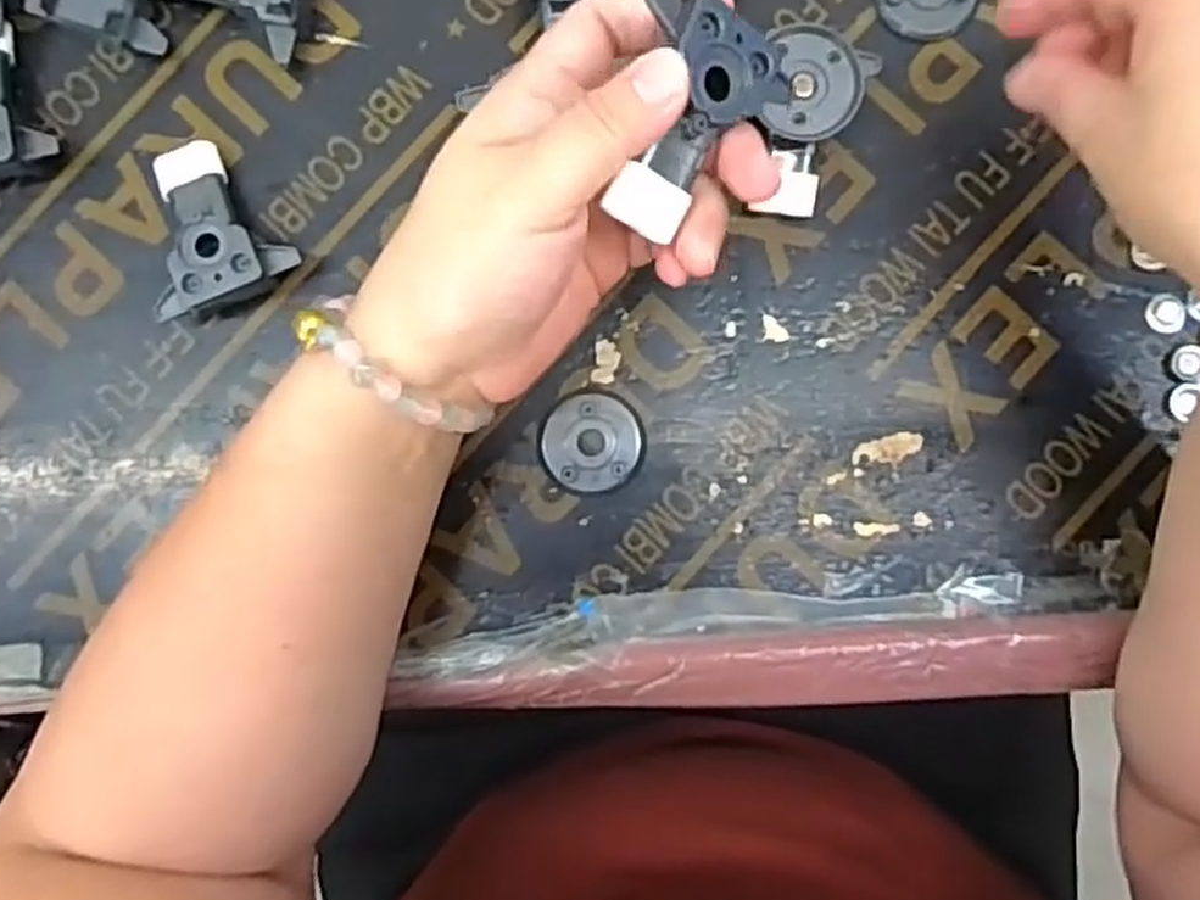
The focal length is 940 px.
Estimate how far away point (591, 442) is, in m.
0.372
